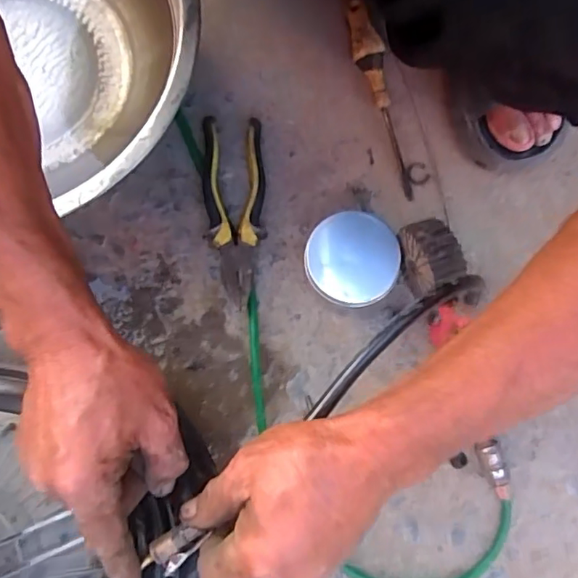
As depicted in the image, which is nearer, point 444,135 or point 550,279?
point 550,279

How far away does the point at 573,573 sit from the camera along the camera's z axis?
18.77 inches

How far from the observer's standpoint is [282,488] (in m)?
0.28

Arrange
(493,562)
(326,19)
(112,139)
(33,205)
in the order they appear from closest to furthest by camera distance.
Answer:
(33,205)
(493,562)
(112,139)
(326,19)

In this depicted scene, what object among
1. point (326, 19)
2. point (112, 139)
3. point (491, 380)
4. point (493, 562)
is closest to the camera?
point (491, 380)

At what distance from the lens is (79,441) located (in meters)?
0.29

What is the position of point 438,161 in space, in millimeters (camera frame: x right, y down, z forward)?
(150, -128, 546)

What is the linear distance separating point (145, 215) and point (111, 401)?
28.4 cm

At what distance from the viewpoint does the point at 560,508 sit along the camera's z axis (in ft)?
1.60

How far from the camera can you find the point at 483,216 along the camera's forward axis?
53.9 cm

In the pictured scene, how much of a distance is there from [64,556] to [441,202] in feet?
1.42

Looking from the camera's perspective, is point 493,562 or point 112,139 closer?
point 493,562

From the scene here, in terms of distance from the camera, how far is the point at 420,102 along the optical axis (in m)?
0.56

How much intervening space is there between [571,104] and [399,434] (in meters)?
0.17

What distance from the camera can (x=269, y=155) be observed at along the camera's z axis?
550 millimetres

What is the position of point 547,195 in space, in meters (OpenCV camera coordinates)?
(0.262, -0.095, 0.550)

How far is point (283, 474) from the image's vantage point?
0.28 metres

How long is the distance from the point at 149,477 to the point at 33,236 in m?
0.15

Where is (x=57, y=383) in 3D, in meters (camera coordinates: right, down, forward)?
(-0.126, 0.052, 0.296)

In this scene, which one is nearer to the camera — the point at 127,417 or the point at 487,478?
the point at 127,417

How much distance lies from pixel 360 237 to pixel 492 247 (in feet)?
0.50

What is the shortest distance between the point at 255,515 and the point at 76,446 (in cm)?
10.1

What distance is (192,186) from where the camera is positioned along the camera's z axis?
0.55 m
